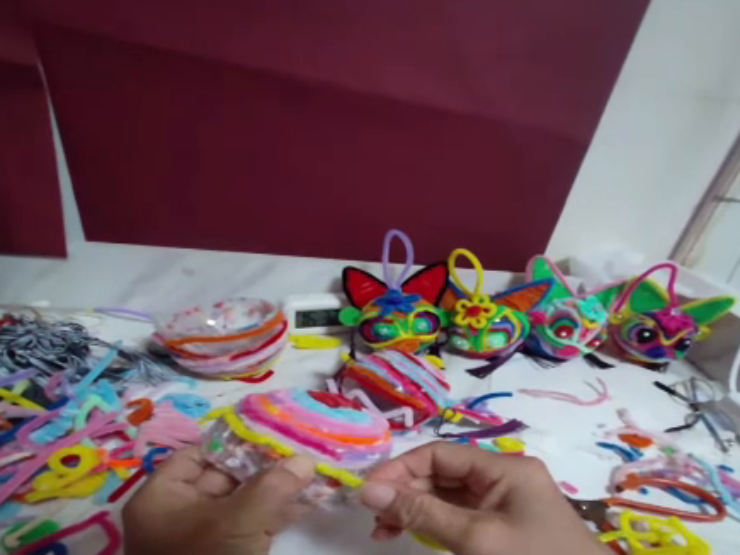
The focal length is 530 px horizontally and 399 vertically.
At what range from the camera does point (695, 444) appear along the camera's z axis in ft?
1.383

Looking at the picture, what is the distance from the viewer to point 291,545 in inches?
11.47

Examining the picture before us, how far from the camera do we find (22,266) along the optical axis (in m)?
0.598

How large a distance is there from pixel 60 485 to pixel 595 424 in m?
0.420

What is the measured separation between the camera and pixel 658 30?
577mm

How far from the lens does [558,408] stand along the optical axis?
471 mm

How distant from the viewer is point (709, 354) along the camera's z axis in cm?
57.8

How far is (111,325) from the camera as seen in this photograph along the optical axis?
58.9 cm

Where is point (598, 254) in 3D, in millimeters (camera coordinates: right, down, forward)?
(276, -32, 655)

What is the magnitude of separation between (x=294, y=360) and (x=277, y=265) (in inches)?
6.09

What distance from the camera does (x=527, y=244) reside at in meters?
0.672

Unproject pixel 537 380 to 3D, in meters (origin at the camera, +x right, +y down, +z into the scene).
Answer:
(0.174, 0.139, 0.523)

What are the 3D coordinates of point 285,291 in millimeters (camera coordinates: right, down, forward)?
(-91, 25, 605)

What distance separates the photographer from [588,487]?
0.354 m
